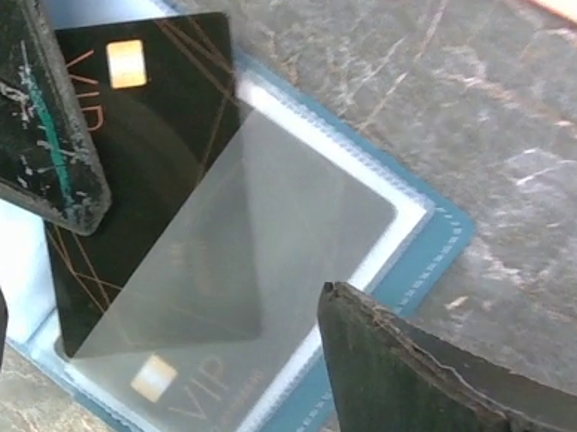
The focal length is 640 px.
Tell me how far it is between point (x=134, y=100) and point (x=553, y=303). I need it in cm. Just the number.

12.4

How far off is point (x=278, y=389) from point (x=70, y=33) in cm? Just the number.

11.0

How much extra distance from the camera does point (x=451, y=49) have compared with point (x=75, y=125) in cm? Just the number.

4.4

